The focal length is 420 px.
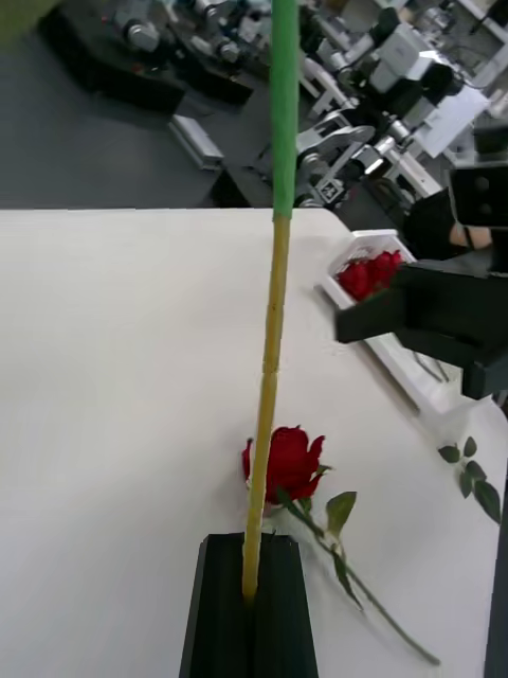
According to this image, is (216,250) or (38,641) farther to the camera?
(216,250)

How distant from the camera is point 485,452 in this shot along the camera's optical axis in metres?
0.808

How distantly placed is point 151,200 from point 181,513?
1978 mm

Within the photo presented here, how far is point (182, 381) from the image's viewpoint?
1.481 ft

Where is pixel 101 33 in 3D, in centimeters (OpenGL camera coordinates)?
(-87.2, 177.3, -237.6)

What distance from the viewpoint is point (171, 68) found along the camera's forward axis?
316.2cm

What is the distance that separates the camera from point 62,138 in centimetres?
194.3

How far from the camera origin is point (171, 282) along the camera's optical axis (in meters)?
0.539

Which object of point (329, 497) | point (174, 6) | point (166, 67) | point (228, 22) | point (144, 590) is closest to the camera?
point (144, 590)

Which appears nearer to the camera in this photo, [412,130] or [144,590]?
[144,590]

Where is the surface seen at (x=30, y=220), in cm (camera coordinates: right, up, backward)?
(-24.3, 13.0, -45.3)

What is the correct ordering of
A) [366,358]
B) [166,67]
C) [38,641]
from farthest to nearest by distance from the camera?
[166,67], [366,358], [38,641]

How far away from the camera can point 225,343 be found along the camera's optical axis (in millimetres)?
534

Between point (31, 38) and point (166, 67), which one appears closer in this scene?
point (31, 38)

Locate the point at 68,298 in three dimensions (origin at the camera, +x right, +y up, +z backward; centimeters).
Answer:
(-18.8, 4.2, -42.4)

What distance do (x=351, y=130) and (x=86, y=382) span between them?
213.3 cm

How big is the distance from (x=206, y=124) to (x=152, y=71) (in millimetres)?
651

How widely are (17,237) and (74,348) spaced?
0.465 ft

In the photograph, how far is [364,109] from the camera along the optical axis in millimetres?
2117

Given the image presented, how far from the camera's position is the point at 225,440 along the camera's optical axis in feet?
1.443

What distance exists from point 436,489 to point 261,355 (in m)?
0.344

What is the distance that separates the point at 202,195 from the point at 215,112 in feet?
4.555

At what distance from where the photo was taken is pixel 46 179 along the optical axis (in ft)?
5.641
